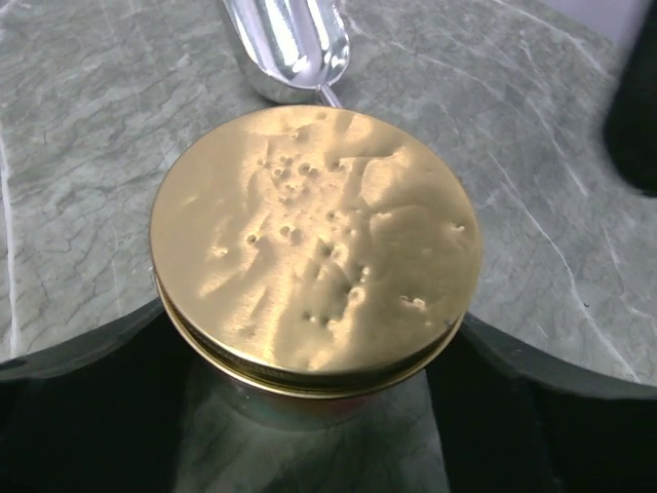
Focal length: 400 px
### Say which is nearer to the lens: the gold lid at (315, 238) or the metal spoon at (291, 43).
The gold lid

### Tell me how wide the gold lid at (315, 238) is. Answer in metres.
0.075 metres

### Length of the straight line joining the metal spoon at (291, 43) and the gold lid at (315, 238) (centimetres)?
16.7 centimetres

